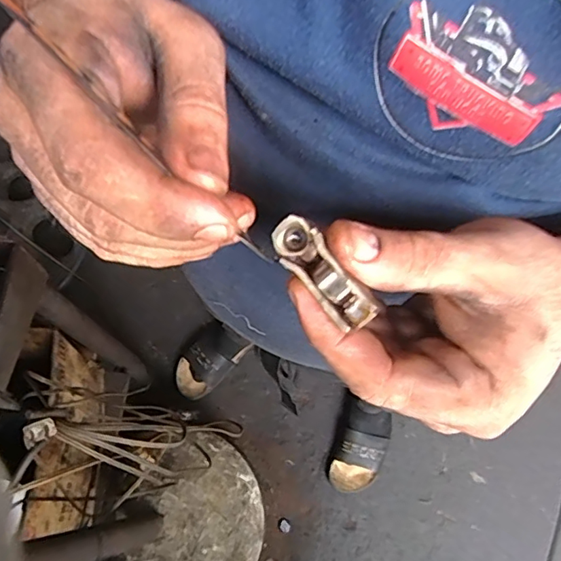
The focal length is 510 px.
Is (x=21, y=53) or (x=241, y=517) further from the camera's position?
(x=241, y=517)

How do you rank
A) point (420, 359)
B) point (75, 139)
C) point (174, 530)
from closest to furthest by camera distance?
1. point (75, 139)
2. point (420, 359)
3. point (174, 530)

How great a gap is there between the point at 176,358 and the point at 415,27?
1254mm

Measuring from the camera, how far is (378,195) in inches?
9.39

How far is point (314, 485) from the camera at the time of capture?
126.4 cm

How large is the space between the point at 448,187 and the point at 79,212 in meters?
0.164

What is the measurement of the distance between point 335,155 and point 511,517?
4.459 ft

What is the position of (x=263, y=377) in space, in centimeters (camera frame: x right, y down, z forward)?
(-4.6, 25.6, 134.6)

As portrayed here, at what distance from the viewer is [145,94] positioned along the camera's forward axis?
0.549 ft

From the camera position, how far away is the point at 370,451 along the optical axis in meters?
1.246

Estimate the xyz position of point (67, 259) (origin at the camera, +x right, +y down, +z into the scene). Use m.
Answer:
(-0.603, -0.060, 1.433)

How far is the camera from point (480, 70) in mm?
185

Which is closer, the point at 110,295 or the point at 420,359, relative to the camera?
the point at 420,359

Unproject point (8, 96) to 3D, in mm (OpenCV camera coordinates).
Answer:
(-82, -56, 154)

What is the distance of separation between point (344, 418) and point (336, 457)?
9.8cm

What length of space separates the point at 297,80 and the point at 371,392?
5.28 inches

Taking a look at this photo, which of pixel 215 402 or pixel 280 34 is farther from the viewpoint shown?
pixel 215 402

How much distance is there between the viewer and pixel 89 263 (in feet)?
4.714

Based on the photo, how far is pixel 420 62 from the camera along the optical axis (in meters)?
0.189

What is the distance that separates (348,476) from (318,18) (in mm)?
1213

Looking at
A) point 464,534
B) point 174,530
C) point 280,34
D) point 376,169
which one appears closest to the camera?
point 280,34

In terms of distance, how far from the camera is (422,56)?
18.7 cm

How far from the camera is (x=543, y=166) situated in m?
0.207
